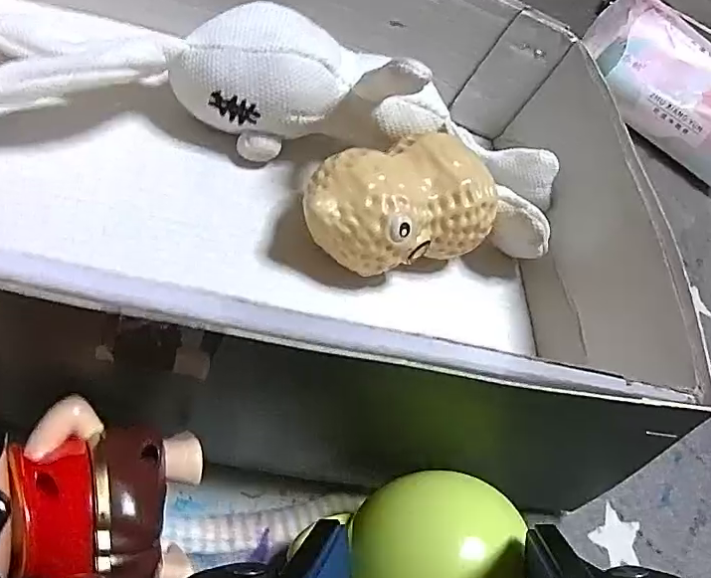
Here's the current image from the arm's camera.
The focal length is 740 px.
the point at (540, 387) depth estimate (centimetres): 16.2
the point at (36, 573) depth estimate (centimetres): 12.8
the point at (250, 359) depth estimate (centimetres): 14.6
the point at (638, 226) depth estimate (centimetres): 23.7
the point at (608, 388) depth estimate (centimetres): 16.9
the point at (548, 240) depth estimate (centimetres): 27.9
